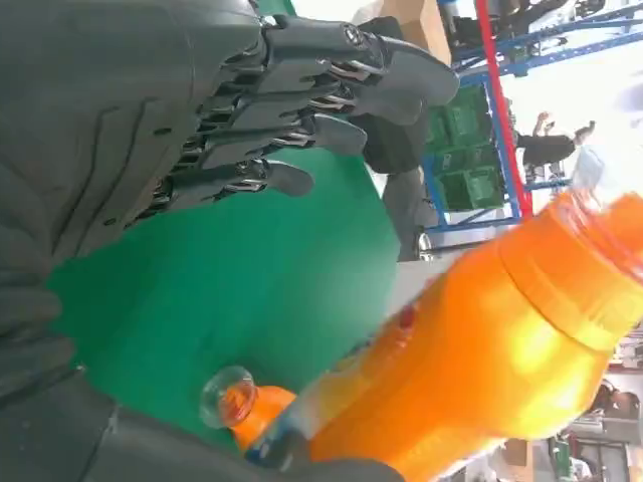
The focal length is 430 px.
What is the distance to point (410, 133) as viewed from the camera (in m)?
0.843

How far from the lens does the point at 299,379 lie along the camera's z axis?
1.896 feet

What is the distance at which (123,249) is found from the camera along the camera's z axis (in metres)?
0.387

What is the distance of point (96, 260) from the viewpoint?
1.200ft
